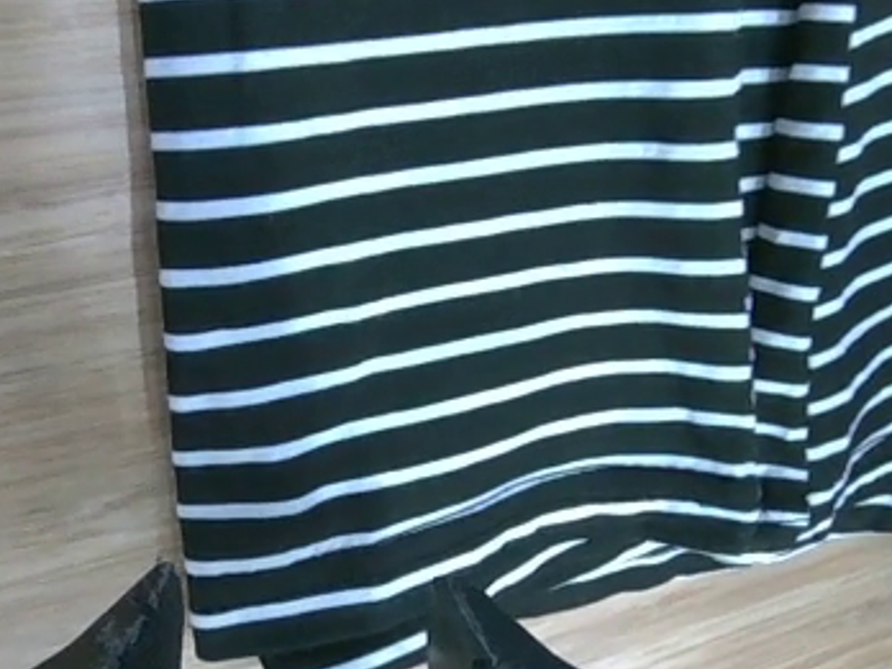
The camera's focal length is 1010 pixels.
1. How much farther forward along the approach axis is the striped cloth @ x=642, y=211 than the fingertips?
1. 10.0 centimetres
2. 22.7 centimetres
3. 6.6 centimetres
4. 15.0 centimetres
3. 6.6 centimetres
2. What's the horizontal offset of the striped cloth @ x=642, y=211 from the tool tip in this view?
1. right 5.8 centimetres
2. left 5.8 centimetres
1. right 5.8 centimetres
